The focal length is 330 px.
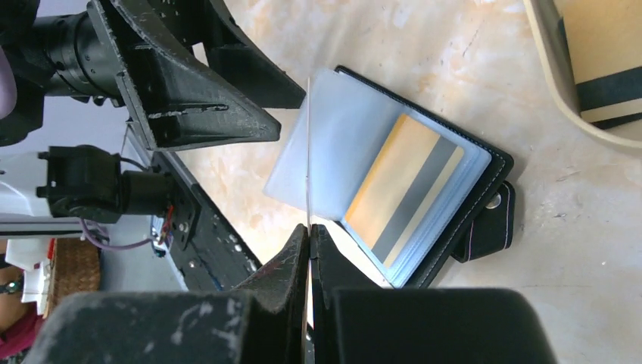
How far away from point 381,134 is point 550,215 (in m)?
0.106

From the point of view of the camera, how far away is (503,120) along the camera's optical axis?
0.582 feet

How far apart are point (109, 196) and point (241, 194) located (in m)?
0.174

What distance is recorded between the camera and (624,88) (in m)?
0.136

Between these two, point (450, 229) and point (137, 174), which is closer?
point (450, 229)

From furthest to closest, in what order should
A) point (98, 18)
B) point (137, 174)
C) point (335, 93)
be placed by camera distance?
1. point (137, 174)
2. point (335, 93)
3. point (98, 18)

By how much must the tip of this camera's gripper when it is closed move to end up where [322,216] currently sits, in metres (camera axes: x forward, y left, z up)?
(0.096, -0.005, -0.003)

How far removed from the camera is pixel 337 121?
0.226m

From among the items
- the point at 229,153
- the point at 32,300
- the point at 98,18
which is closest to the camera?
the point at 98,18

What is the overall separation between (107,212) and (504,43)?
1.454 feet

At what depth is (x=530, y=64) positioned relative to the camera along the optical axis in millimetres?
170

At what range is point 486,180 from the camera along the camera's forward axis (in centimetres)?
16.6

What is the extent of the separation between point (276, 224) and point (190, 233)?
174mm

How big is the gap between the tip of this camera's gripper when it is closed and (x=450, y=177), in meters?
0.083

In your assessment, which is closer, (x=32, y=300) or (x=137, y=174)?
(x=137, y=174)

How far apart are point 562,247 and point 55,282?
2.742 ft

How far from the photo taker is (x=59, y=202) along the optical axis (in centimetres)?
36.7

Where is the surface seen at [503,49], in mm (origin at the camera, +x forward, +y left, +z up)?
(179, -101, 74)

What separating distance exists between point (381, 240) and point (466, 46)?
128mm

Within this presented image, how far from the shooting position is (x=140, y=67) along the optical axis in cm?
18.8

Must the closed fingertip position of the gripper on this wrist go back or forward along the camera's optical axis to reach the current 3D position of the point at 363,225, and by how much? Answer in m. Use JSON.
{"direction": "forward", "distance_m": 0.073}

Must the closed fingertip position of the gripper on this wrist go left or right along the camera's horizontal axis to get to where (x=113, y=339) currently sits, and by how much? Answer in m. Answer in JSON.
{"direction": "left", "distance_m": 0.016}

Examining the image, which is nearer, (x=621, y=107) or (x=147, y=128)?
(x=621, y=107)

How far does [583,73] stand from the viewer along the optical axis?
0.144m

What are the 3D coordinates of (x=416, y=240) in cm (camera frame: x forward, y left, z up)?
(19.0, -5.5, -3.3)

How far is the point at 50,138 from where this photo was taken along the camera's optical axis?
61.6 centimetres

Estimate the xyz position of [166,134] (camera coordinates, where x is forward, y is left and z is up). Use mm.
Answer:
(210, 100, 32)
